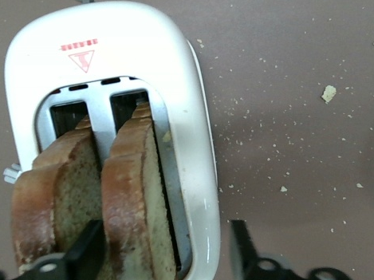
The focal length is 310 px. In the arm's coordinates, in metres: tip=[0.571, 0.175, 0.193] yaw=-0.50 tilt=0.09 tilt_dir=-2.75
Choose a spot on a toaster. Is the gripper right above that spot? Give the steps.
Toaster: pixel (183, 81)
Going straight down, the gripper lands at: (166, 233)
Gap right in the image ~ 0.007 m
Gap up in the image ~ 0.078 m
Image right, in the arm's axes = (cos(yaw), sin(yaw)) = (cos(-0.50), sin(-0.50)) = (0.878, -0.479)
Image up, in the arm's axes = (-sin(yaw), cos(yaw)) = (0.479, 0.878)
Move = gap right * image right + gap up * image up = 0.007 * (0.878, -0.479) + 0.078 * (0.479, 0.878) = (0.044, 0.065) m
Goal = tip + move = (0.571, 0.175) + (0.044, 0.065) = (0.615, 0.240) m
Length of the move = sqrt(0.044**2 + 0.065**2) = 0.078 m
Lined up (within 0.02 m)? 0.078 >= 0.02, so no
